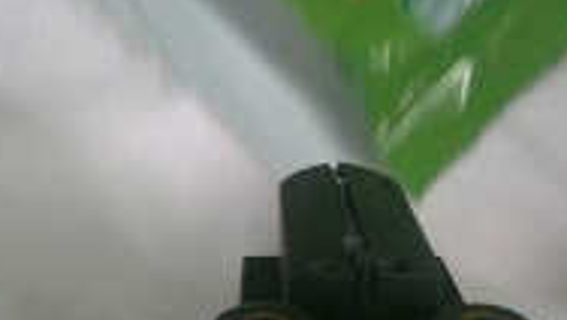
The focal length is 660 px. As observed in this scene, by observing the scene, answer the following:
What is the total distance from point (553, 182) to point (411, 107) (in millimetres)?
38

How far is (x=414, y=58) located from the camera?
128mm

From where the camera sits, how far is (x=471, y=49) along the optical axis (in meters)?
0.13

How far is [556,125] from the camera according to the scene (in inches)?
5.76

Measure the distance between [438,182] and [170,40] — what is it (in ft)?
0.22

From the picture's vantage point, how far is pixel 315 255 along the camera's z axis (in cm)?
7.8

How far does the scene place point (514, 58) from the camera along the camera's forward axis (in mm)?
141

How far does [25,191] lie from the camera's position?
0.12m

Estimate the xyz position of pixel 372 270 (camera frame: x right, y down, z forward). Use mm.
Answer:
(10, 13, 75)

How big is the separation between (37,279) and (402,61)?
3.12 inches

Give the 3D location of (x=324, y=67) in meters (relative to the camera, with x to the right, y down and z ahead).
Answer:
(0.009, -0.020, 0.145)

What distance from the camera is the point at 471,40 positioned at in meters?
0.13

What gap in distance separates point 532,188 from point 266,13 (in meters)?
0.07

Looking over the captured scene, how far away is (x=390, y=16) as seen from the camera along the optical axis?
12.9cm

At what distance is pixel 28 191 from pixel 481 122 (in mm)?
94

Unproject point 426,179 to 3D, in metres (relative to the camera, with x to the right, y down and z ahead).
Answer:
(0.031, 0.004, 0.143)

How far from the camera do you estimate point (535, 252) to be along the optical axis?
140mm
